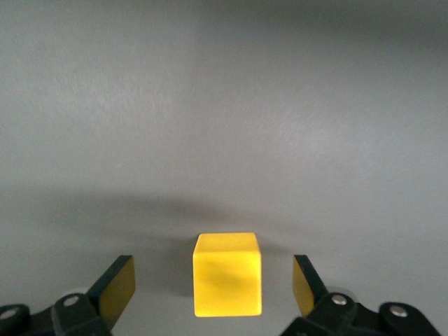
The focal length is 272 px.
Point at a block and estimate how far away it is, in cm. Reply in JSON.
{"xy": [227, 275], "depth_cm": 19.6}
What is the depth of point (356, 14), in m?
0.238
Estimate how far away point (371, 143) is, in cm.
24.3
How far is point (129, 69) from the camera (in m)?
0.239
